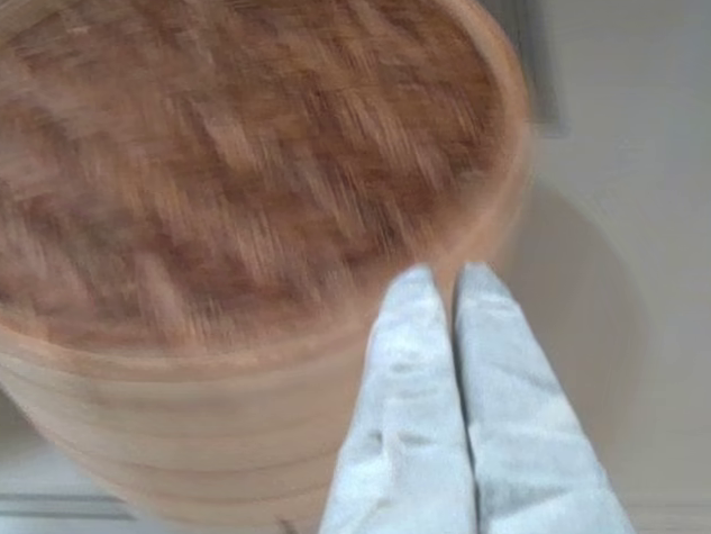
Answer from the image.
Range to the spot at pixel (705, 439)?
397 millimeters
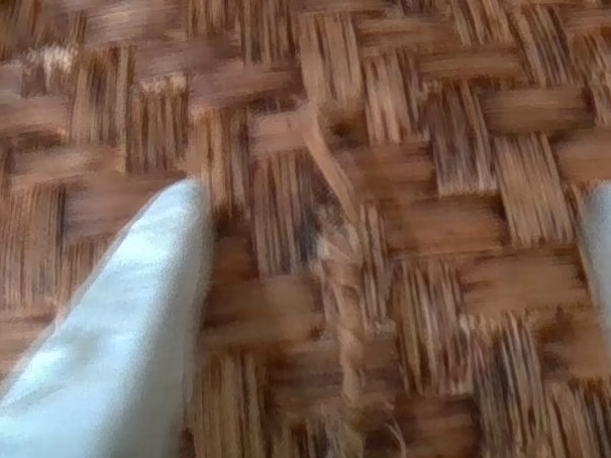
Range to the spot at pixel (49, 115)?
150 millimeters
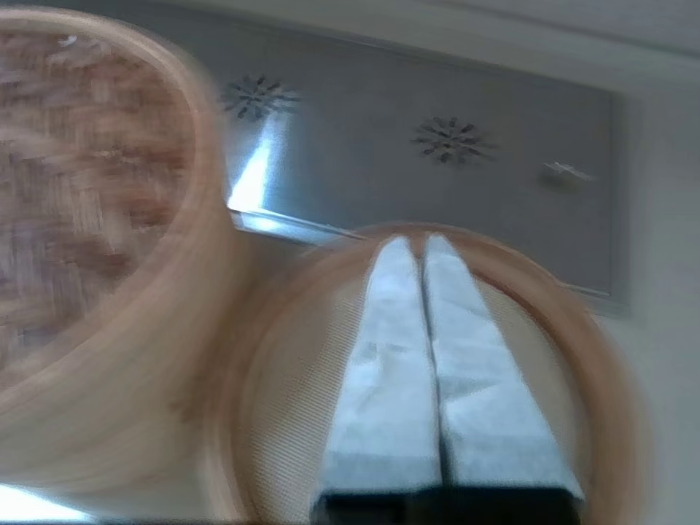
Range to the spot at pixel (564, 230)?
515 millimeters
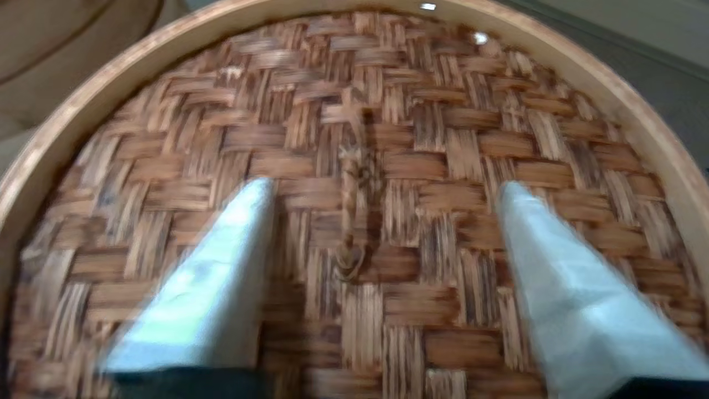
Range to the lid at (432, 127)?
149 millimeters
